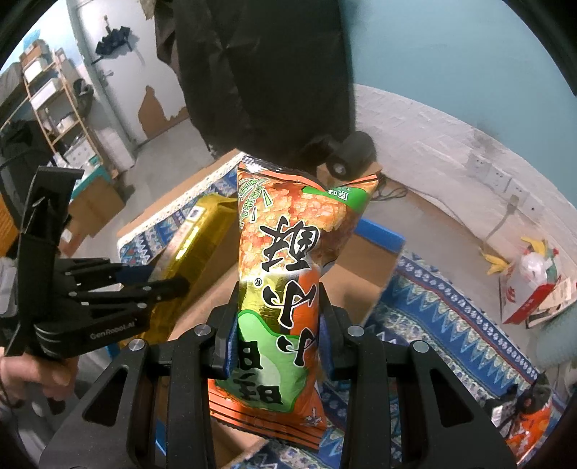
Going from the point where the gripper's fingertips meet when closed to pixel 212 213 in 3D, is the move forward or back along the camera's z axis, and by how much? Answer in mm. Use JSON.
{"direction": "forward", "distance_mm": 75}

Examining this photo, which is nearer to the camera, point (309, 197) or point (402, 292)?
point (309, 197)

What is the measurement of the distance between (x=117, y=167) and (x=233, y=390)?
2077 millimetres

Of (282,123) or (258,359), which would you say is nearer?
(258,359)

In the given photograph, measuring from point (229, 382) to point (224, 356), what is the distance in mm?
31

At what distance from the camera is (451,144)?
53.2cm

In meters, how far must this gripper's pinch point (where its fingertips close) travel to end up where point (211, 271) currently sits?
0.22

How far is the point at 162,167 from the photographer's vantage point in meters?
1.46

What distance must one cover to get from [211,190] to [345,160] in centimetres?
49.2

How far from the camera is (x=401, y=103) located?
599mm

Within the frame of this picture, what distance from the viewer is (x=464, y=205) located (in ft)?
2.00

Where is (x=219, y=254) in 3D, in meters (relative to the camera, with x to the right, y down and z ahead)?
(-0.089, 0.031, 0.323)

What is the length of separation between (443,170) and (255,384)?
2.829 ft

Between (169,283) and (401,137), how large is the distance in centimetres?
86.6

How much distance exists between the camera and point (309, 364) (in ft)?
0.28

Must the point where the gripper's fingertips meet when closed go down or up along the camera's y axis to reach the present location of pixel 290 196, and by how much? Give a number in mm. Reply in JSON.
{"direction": "up", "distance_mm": 53}

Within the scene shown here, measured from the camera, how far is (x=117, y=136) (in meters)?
1.36

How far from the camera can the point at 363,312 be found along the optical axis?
264 millimetres

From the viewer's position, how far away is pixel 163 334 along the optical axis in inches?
6.89

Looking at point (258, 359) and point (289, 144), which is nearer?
point (258, 359)

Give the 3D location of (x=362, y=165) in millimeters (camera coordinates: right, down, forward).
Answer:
(321, -262, 794)

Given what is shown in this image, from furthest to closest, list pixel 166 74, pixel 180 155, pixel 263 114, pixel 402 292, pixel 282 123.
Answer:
pixel 166 74 → pixel 180 155 → pixel 282 123 → pixel 263 114 → pixel 402 292

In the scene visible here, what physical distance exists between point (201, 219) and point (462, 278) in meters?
0.83

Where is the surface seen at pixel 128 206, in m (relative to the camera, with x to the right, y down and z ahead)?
(-0.997, -0.176, 1.224)

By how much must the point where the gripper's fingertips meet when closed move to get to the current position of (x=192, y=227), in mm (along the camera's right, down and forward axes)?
(-83, -42, 70)

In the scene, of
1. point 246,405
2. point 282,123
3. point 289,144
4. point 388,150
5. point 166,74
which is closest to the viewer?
point 246,405

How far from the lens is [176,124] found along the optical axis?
6.741 ft
